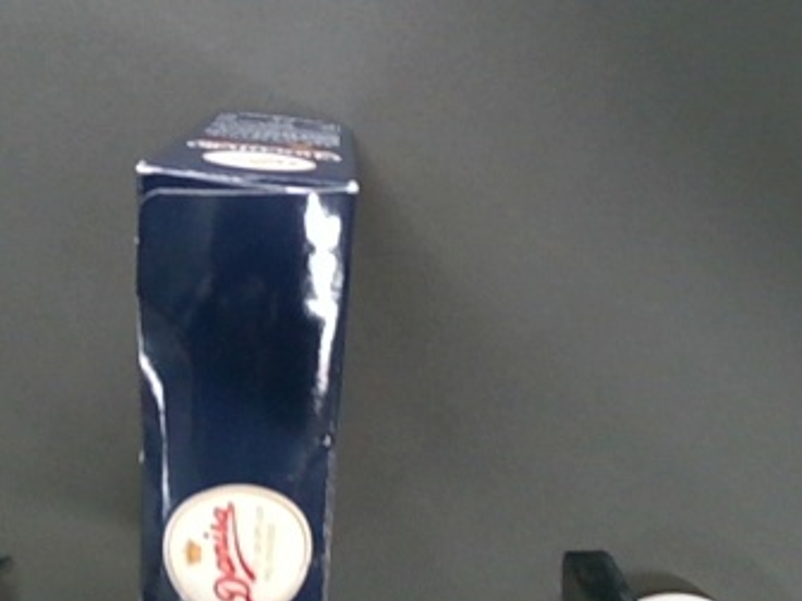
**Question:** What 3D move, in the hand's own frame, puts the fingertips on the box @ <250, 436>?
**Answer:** 6 millimetres to the left / 19 millimetres up / 8 millimetres forward

